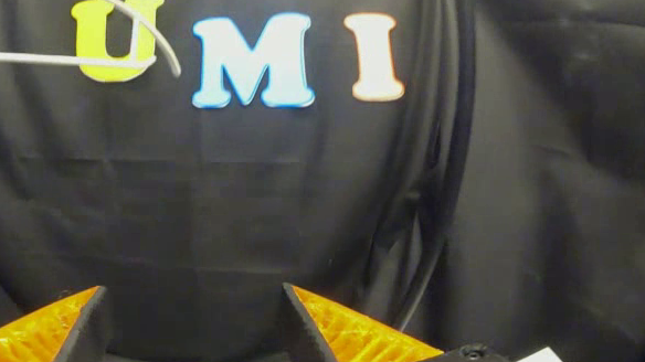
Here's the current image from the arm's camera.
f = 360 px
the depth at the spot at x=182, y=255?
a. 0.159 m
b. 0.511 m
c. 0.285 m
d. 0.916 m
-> d
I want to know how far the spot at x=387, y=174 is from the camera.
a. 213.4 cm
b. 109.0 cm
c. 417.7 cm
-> b
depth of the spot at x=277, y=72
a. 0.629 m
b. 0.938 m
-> b
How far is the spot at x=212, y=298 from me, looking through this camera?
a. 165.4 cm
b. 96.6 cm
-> b
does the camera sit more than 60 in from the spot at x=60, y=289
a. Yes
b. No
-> b
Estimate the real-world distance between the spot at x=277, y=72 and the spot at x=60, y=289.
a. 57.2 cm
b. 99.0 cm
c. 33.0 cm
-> b
